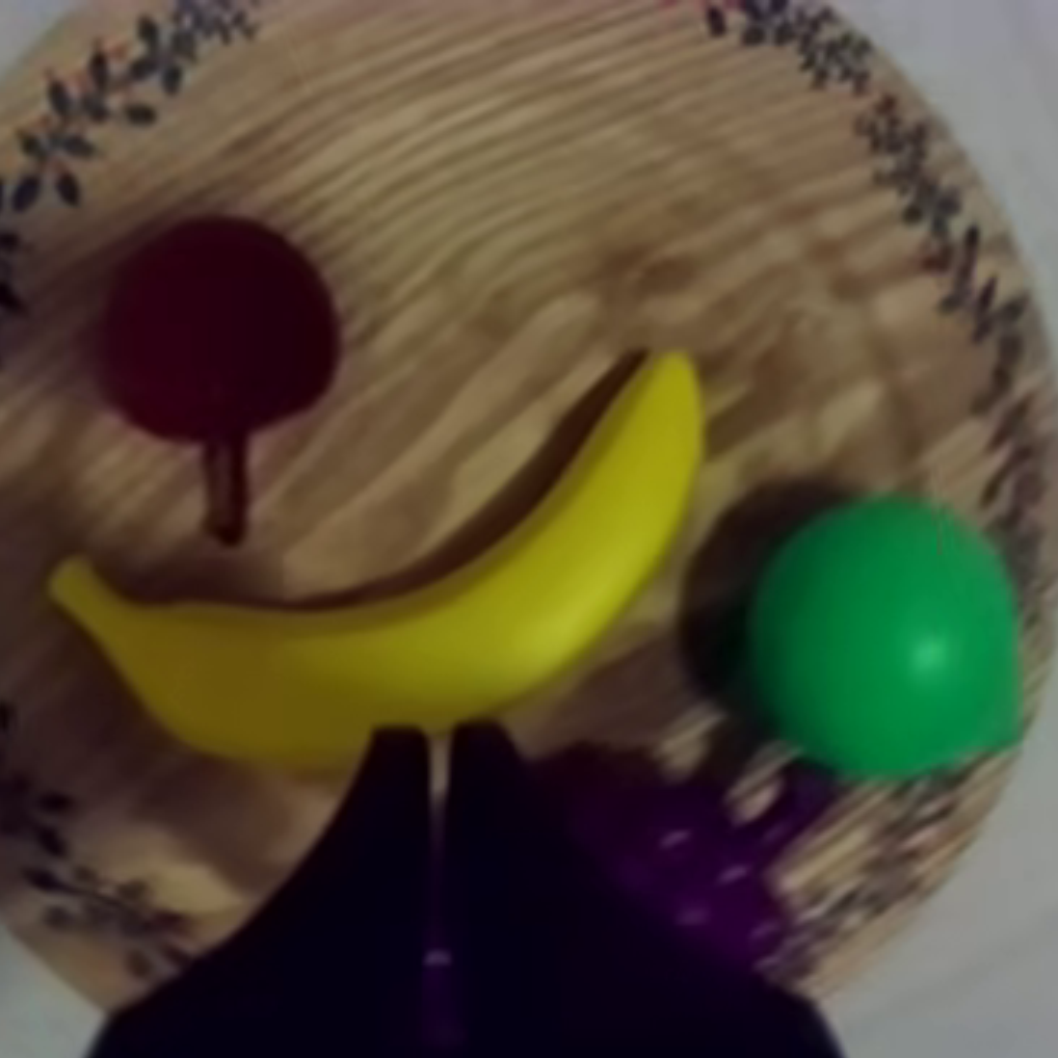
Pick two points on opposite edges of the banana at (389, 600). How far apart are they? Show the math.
Physical size ≈ 13.6 cm
Opposite edges: (132, 690), (691, 495)
Apparent size = √((691 - 132)² + (690 - 495)²) = 592 px
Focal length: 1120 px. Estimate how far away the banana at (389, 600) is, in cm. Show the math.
Depth = focal length × physical size / apparent size = 1120 × 13.6 / 592 = 25.7 cm
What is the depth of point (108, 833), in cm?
26.6
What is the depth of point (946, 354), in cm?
29.2
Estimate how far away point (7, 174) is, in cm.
24.3
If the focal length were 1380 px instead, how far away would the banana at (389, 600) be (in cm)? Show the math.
Depth = focal length × physical size / apparent size = 1380 × 13.6 / 592 = 31.7 cm
